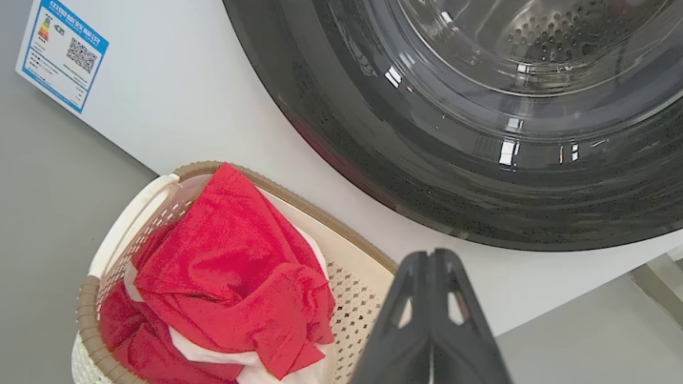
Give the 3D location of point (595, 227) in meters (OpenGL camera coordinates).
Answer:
(0.210, -0.031, -0.355)

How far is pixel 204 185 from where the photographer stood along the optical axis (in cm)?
42.2

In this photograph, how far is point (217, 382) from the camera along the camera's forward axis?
39.1 cm

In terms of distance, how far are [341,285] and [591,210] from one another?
0.267 meters

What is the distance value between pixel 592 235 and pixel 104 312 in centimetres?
39.9

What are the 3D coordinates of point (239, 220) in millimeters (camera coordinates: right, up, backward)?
(-82, -24, -413)

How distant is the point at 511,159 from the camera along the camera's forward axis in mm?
364

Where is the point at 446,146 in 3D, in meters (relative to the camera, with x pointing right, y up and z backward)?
(0.085, 0.037, -0.370)

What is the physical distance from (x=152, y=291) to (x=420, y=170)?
0.732ft

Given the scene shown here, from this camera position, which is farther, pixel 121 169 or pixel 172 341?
pixel 121 169

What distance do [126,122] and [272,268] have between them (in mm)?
211

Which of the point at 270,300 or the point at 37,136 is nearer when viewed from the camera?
the point at 270,300

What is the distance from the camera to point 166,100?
0.455 metres

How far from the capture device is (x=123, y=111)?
18.86 inches

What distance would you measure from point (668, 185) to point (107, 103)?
497mm

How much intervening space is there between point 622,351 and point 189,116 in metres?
1.037

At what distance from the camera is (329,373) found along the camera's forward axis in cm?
50.2

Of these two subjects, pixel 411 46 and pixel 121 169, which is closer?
pixel 411 46

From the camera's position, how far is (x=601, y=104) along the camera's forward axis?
0.332 meters

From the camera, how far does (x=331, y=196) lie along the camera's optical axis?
46.9cm

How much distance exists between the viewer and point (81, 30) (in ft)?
1.422
